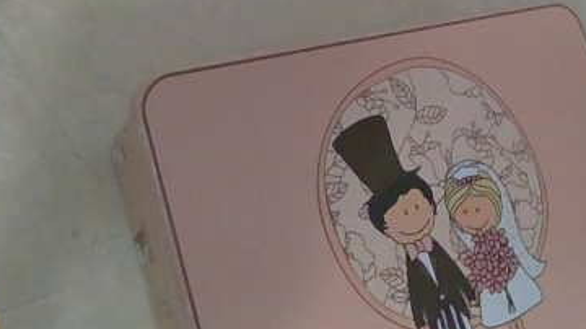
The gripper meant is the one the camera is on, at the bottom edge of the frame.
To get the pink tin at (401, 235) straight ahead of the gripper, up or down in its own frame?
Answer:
down
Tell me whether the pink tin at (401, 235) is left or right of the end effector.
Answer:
right
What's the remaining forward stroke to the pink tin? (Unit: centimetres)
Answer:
14.0 cm
